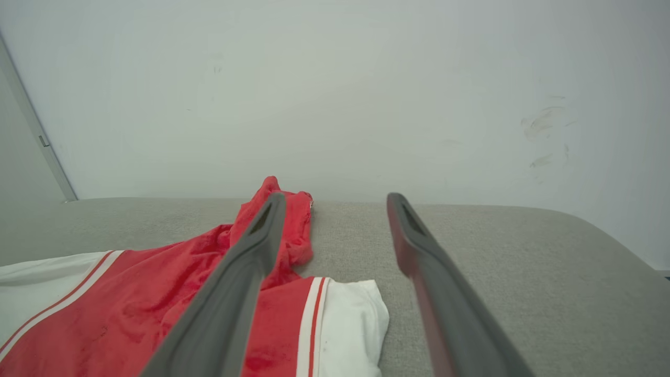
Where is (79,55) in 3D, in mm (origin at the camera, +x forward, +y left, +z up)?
(635, 672, 345)

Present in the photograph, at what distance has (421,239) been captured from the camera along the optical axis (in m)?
0.083

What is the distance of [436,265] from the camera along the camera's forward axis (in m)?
0.076

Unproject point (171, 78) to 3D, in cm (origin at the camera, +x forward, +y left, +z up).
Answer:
(62.3, 40.4, 26.7)

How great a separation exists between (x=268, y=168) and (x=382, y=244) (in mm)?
431

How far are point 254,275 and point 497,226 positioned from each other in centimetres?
40.6

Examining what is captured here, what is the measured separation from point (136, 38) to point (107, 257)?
571mm

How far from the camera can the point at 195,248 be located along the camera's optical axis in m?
0.304

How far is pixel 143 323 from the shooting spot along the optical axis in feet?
0.767

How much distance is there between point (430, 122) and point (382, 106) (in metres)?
0.112

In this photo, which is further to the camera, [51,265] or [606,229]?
[606,229]

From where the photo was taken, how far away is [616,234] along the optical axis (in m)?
0.599

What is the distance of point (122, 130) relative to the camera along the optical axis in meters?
0.703

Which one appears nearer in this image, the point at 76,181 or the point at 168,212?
the point at 168,212

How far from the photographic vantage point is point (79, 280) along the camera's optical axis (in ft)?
0.919

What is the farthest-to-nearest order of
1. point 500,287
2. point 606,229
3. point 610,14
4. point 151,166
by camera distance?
point 151,166, point 606,229, point 610,14, point 500,287

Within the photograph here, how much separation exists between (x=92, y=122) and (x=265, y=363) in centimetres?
88.3

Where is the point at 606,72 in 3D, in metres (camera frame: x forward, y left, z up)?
(0.478, -0.543, 0.226)

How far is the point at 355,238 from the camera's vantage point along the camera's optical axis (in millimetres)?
354

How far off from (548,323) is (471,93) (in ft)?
1.494

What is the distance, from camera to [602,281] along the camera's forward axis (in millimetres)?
271

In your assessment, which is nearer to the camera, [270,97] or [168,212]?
[168,212]

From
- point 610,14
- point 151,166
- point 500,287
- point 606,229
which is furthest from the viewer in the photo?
point 151,166
